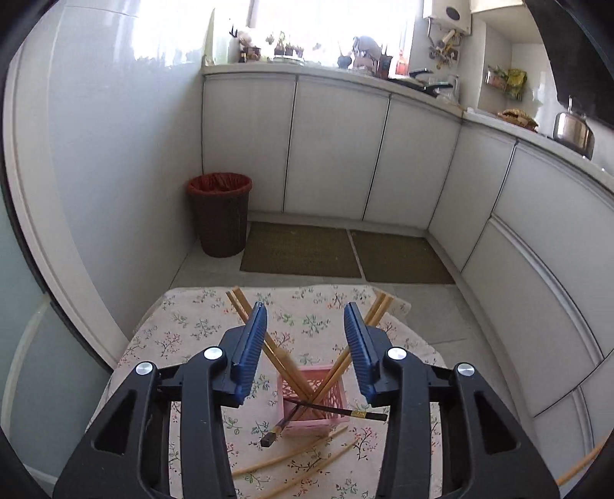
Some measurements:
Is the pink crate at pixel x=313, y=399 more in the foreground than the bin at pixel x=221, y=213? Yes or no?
Yes
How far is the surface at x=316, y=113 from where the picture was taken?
Approximately 867 millimeters
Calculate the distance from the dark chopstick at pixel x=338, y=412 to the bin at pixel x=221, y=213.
Approximately 777 millimeters
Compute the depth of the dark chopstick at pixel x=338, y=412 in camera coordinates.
Approximately 208 millimeters
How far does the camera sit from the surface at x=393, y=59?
Approximately 1098 millimeters
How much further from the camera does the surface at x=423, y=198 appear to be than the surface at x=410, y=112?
Approximately 262 millimeters
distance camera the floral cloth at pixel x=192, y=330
Approximately 380 millimeters
